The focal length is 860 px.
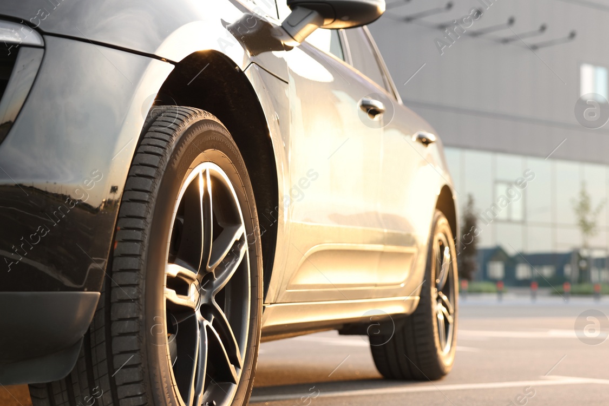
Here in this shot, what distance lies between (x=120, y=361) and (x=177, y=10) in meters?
0.91

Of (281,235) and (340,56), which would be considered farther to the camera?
(340,56)

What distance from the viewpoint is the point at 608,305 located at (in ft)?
78.8

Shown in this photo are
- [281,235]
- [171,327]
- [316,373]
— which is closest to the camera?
[171,327]

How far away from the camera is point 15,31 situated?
6.08 ft

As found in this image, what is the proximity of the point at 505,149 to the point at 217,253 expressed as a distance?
3011cm

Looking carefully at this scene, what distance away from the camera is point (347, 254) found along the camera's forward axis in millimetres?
3450

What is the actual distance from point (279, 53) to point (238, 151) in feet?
1.55

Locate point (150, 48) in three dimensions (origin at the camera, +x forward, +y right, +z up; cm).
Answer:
(209, -37, 37)

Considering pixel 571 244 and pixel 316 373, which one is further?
pixel 571 244

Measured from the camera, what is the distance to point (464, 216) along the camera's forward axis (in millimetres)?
30133

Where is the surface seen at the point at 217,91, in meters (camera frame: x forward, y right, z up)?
(2.62, -0.27, 0.34)

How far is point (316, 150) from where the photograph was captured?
3.11 m

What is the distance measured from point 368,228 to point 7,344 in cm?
203

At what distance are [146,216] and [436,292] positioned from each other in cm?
302

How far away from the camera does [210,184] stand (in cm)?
240

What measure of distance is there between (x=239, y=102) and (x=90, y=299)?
963 millimetres

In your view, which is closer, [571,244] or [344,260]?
[344,260]

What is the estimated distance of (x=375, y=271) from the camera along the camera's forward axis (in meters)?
3.78

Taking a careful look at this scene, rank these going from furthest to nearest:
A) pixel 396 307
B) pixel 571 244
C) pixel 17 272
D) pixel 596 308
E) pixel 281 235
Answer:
pixel 571 244
pixel 596 308
pixel 396 307
pixel 281 235
pixel 17 272

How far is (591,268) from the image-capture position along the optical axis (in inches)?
1349

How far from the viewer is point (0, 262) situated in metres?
1.76

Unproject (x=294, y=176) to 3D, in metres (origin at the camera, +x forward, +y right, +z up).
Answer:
(2.92, -0.04, 0.09)
